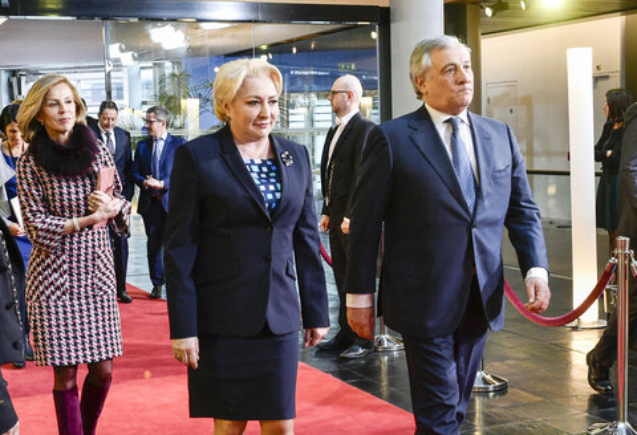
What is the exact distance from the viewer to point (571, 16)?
16397 mm

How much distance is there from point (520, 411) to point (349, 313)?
2417 millimetres

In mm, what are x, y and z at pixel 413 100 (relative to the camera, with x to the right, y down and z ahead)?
(1102, -1365, 12161)

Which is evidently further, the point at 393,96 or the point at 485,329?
the point at 393,96

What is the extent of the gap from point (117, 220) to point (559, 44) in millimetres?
13972

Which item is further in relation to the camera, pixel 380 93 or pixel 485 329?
pixel 380 93

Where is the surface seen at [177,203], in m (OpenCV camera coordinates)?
(-0.49, -0.05, 3.58)

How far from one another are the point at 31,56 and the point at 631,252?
11274 millimetres

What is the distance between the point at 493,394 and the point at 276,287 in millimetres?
3078

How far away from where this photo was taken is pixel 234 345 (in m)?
3.57

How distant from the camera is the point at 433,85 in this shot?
3.89 meters

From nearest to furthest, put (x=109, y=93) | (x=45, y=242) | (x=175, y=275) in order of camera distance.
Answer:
(x=175, y=275), (x=45, y=242), (x=109, y=93)

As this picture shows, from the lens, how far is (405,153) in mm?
3852

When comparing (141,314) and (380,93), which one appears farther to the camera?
(380,93)

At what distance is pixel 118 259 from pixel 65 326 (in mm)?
5115

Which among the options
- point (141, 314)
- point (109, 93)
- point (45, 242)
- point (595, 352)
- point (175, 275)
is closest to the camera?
point (175, 275)

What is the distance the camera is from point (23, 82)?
16.1 meters

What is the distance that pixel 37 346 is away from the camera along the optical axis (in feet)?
14.3

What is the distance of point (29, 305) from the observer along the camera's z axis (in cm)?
443

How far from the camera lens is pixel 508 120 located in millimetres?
18729

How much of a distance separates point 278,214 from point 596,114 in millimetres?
14127

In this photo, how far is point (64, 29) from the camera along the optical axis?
486 inches

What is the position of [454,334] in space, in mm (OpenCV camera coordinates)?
(510, 441, 3892)
